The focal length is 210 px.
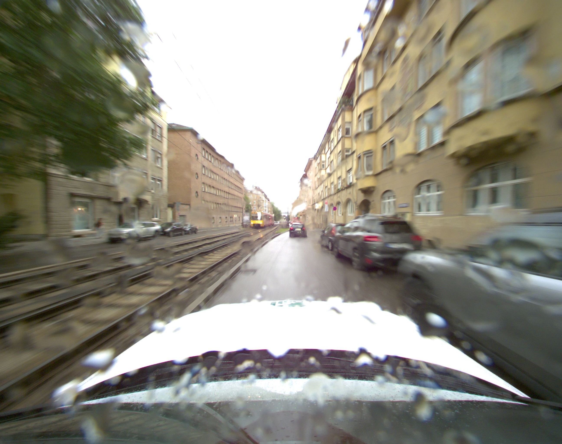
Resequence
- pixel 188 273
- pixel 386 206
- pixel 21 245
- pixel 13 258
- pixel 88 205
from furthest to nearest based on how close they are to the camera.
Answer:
pixel 88 205, pixel 386 206, pixel 21 245, pixel 13 258, pixel 188 273

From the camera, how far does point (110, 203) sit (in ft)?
63.0

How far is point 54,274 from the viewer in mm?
6256

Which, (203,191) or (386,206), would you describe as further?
(203,191)

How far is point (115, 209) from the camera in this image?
65.3 ft

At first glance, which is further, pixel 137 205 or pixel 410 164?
pixel 137 205

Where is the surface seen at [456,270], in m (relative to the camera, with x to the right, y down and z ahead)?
(1.89, 0.54, 2.32)

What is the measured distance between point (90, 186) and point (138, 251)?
1163cm

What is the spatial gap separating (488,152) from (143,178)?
27.9 m

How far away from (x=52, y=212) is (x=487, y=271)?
2199 cm

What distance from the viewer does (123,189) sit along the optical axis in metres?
19.8

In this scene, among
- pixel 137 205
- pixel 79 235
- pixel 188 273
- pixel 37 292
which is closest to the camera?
pixel 37 292

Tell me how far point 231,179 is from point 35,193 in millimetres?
47301

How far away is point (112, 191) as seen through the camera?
63.1 ft

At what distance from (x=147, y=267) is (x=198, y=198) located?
110 ft

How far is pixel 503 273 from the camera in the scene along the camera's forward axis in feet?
5.97

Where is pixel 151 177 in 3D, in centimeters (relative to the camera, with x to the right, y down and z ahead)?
(-1613, -512, 2547)

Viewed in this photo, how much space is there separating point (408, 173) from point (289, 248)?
25.6 ft

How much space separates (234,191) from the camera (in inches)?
2533

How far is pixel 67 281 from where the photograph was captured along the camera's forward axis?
5918 mm

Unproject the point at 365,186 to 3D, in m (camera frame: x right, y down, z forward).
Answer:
(6.29, -2.63, 16.42)

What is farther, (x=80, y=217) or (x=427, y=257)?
(x=80, y=217)

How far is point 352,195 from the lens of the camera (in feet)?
70.0
